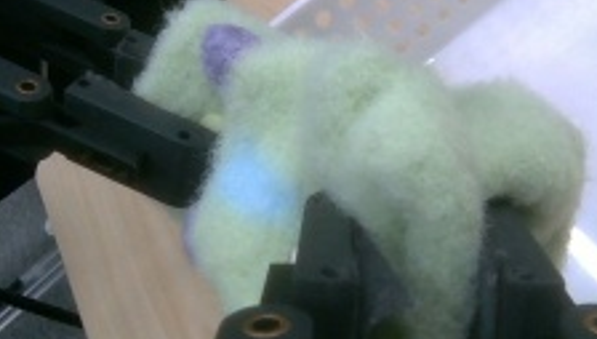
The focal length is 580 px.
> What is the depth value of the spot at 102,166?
Roughly 5.9 in
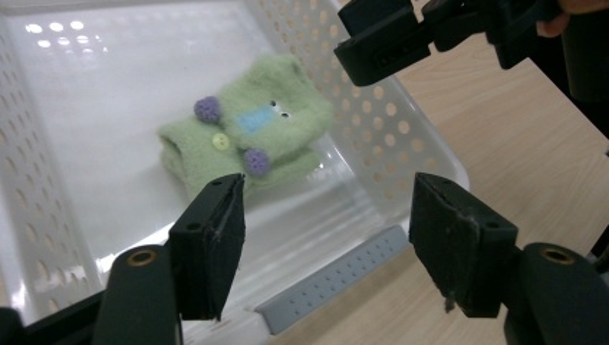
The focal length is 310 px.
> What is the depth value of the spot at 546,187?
Roughly 13.3 in
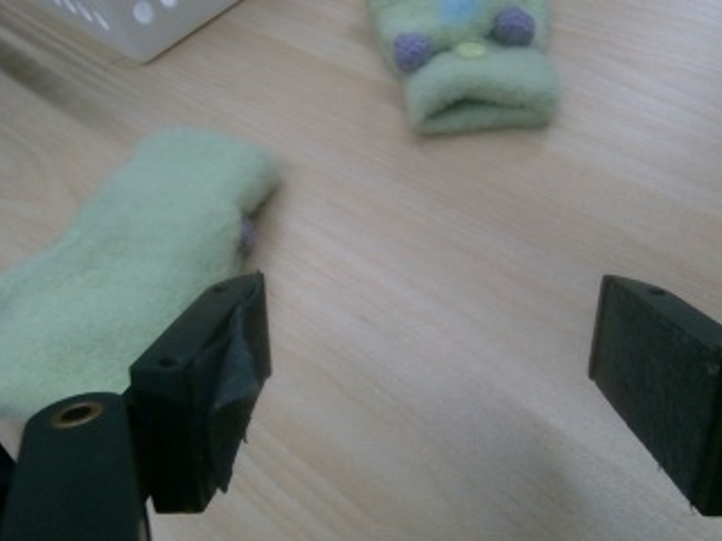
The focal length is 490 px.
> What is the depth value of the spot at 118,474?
Roughly 2.2 in
